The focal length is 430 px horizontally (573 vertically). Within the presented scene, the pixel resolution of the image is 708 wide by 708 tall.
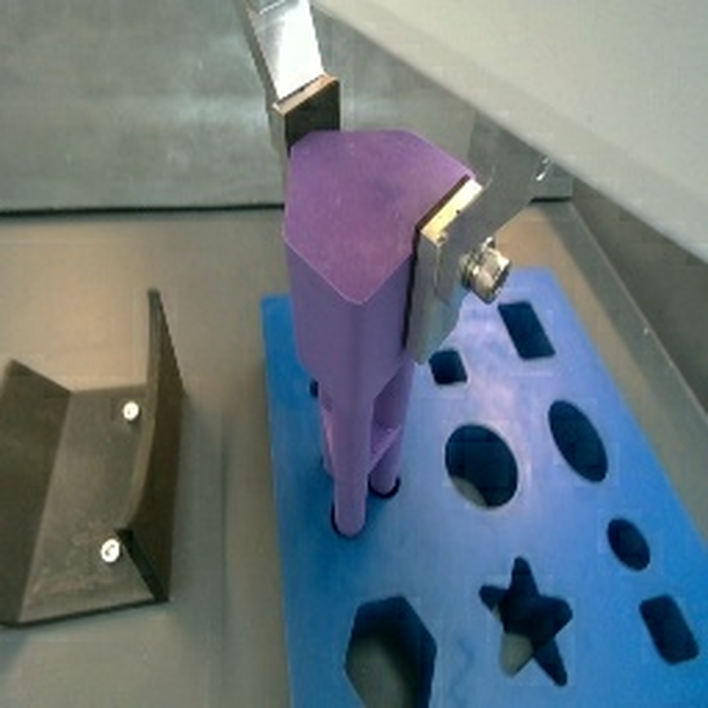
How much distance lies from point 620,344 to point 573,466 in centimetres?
14.2

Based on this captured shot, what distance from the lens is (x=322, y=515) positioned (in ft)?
0.751

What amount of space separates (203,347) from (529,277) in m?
0.263

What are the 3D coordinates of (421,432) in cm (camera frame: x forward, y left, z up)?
(26.0, -4.6, -3.6)

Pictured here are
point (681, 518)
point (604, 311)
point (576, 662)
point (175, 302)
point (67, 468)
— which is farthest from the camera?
point (604, 311)

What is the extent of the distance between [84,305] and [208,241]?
114mm

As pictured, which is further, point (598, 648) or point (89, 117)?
point (89, 117)

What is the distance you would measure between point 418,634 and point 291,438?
0.339ft

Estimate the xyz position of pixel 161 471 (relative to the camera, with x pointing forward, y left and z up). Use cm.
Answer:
(25.2, 10.8, -5.2)

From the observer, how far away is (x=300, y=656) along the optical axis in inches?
7.66

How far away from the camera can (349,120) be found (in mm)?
446

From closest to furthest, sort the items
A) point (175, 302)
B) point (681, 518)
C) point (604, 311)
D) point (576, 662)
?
point (576, 662)
point (681, 518)
point (175, 302)
point (604, 311)

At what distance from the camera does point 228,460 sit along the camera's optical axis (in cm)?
29.7

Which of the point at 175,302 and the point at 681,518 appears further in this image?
the point at 175,302

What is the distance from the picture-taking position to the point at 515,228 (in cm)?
45.7

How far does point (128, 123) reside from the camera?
41.6 cm

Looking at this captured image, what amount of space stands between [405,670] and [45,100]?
0.476 metres

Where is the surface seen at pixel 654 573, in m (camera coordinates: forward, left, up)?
(0.226, -0.163, -0.087)

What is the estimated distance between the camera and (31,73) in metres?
0.404

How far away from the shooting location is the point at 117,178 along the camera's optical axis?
41.7cm

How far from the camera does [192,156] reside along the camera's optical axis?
426mm

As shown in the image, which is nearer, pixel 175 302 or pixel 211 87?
pixel 175 302

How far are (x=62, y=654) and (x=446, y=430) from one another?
234 millimetres
